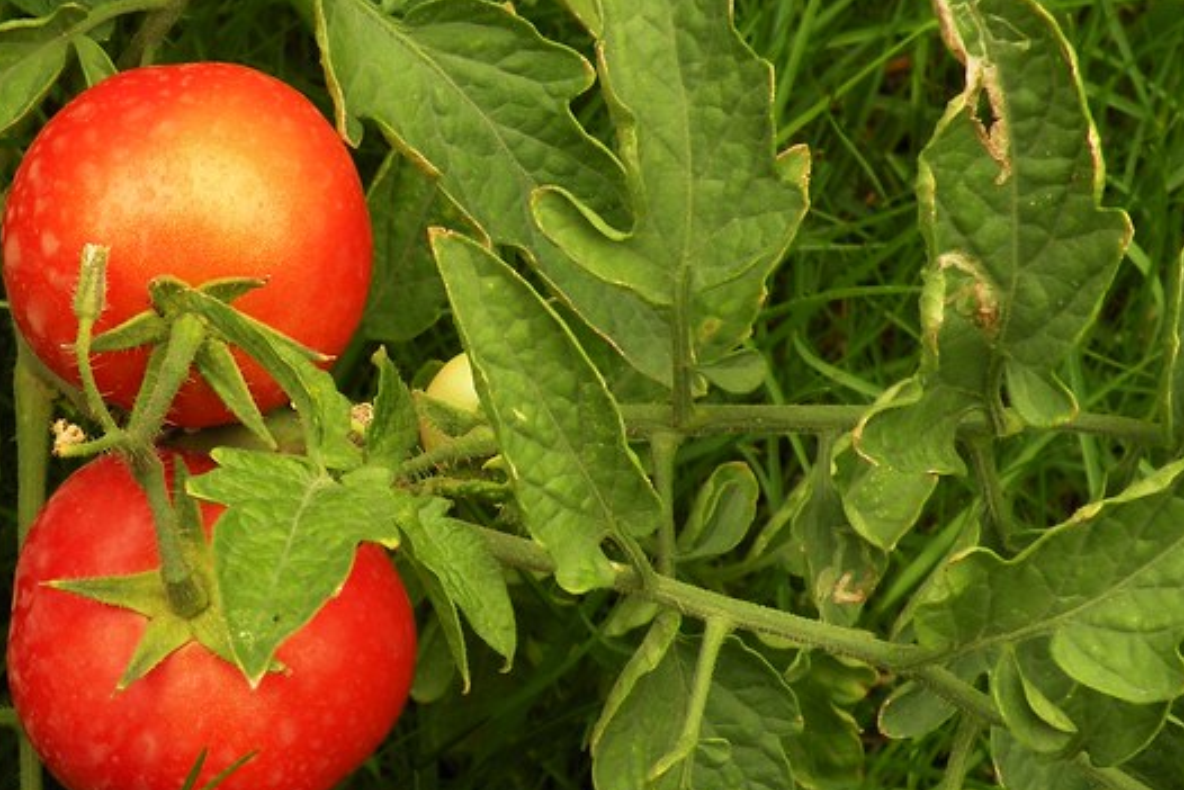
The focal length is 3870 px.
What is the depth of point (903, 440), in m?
0.581
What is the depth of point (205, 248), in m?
0.625
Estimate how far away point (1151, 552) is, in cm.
56.1
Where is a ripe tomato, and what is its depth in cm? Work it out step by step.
Location: (194, 680)
Opposite edges: (14, 615), (379, 741)
Size in pixels = √((379 − 14)² + (741 − 615)²) = 386 px
True size ≈ 6.4 cm
Distance from the camera = focal length × true size ÷ size in pixels = 3870 × 6.4 ÷ 386 = 64.2 cm
